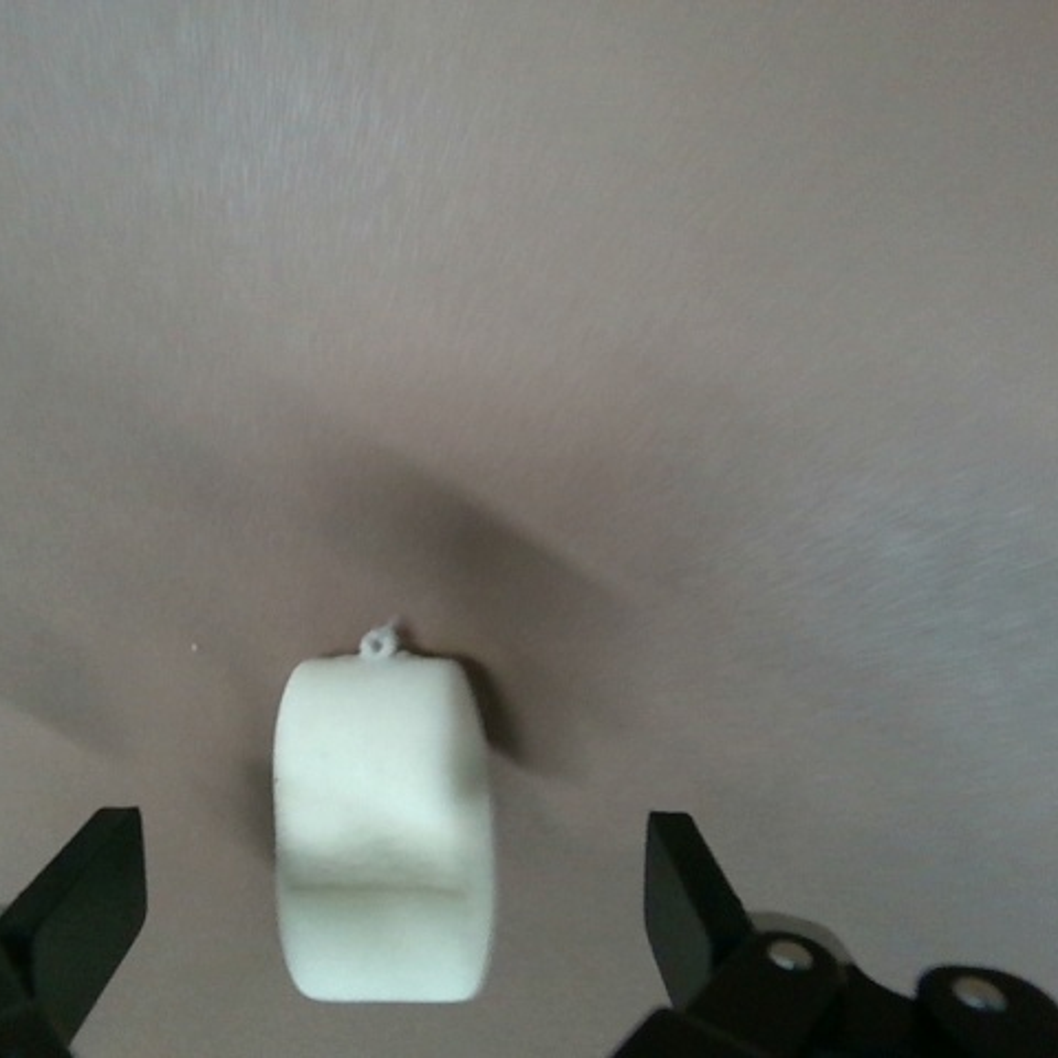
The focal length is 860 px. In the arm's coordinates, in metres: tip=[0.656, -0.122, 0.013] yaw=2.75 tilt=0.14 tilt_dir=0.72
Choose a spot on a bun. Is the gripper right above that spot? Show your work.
Bun: pixel (386, 827)
Where the gripper would land: (394, 861)
Error right in the picture ≈ 0.001 m
Error up in the picture ≈ 0.017 m
Picture right, in the arm's axes = (cos(yaw), sin(yaw)) = (cos(2.75), sin(2.75)) = (-0.924, 0.382)
Picture up, in the arm's axes = (-sin(yaw), cos(yaw)) = (-0.382, -0.924)
Move = error right · picture right + error up · picture up = 0.001 · (-0.924, 0.382) + 0.017 · (-0.382, -0.924) = (-0.007, -0.015) m
Goal = tip + move = (0.656, -0.122) + (-0.007, -0.015) = (0.649, -0.137) m
Distance to move = √((-0.007)² + (-0.015)²) = 0.017 m
Lined up (within 0.02 m)? 0.017 < 0.02, so yes
